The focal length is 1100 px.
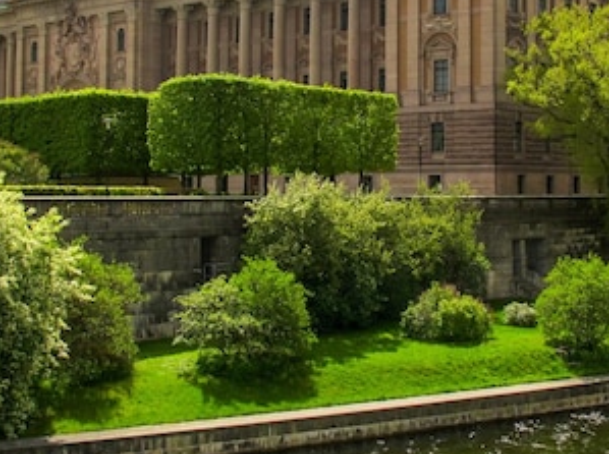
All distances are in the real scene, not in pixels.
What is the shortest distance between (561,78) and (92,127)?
930 inches

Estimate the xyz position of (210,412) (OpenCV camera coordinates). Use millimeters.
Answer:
(-2410, 4793, 29305)

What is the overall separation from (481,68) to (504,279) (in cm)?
2166

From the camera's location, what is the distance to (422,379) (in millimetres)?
33017

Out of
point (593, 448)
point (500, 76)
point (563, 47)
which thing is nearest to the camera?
point (593, 448)

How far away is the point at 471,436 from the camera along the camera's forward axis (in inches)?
1197

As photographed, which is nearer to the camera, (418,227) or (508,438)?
(508,438)

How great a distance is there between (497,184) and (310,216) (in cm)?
3153

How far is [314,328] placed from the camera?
3703 centimetres

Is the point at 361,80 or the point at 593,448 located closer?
the point at 593,448

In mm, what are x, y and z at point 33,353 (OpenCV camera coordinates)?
(-6402, 2966, 26914)

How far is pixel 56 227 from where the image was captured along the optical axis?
92.6 feet

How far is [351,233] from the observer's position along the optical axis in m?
38.0

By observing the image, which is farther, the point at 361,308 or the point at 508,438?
the point at 361,308

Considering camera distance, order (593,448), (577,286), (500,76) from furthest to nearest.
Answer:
(500,76), (577,286), (593,448)

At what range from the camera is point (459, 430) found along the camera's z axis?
31.0 m

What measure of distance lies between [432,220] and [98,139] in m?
21.9

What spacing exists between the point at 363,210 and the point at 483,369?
7.61m

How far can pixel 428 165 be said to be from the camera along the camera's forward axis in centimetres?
6991

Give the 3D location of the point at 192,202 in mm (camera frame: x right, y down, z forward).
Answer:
(-3768, -847, 37608)

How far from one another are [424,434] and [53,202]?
12.9 metres

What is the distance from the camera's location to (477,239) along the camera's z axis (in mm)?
47475

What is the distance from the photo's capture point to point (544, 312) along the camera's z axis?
37.2 meters
